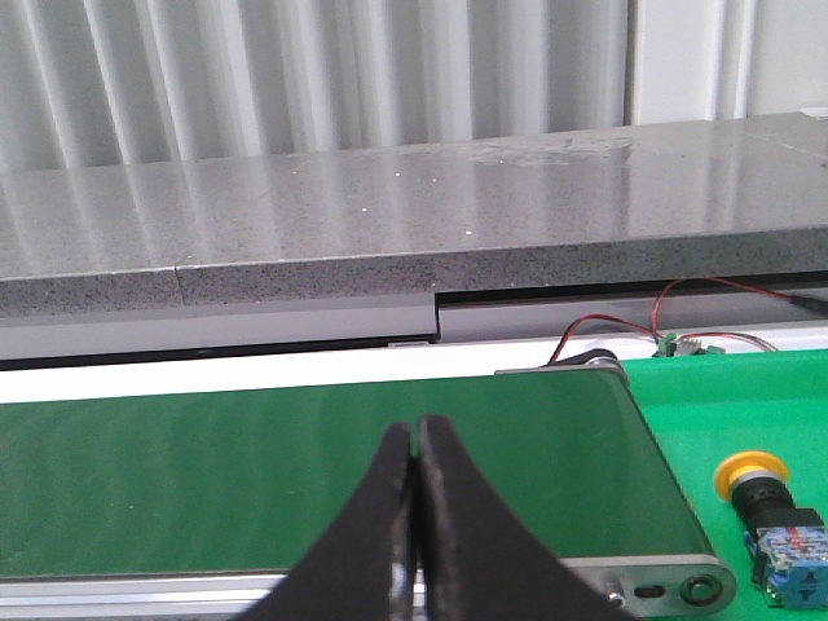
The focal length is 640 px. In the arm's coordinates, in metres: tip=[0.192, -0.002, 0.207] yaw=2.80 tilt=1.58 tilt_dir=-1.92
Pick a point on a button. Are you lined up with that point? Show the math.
Button: at (775, 516)
Going straight down, the gripper lands: below the picture
Gap right in the picture ≈ 0.167 m
Gap up in the picture ≈ 0.170 m
Picture right, in the arm's axes = (cos(yaw), sin(yaw)) = (cos(2.80), sin(2.80)) = (-0.942, 0.335)
Picture up, in the arm's axes = (-sin(yaw), cos(yaw)) = (-0.335, -0.942)
Move = gap right * picture right + gap up * picture up = 0.167 * (-0.942, 0.335) + 0.170 * (-0.335, -0.942) = (-0.214, -0.104) m
New position = tip + move = (0.192, -0.002) + (-0.214, -0.104) = (-0.022, -0.106) m
Distance to move = sqrt((-0.214)^2 + (-0.104)^2) = 0.238 m
Lined up (within 0.02 m)? 0.238 >= 0.02, so no
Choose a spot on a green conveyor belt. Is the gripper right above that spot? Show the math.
Green conveyor belt: at (325, 480)
Going straight down, the gripper lands: below the picture
Gap right in the picture ≈ -0.057 m
Gap up in the picture ≈ 0.170 m
Picture right, in the arm's axes = (cos(yaw), sin(yaw)) = (cos(2.80), sin(2.80)) = (-0.942, 0.335)
Picture up, in the arm's axes = (-sin(yaw), cos(yaw)) = (-0.335, -0.942)
Move = gap right * picture right + gap up * picture up = -0.057 * (-0.942, 0.335) + 0.170 * (-0.335, -0.942) = (-0.003, -0.179) m
New position = tip + move = (0.192, -0.002) + (-0.003, -0.179) = (0.189, -0.181) m
Distance to move = sqrt((-0.003)^2 + (-0.179)^2) = 0.179 m
Lined up (within 0.02 m)? 0.179 >= 0.02, so no
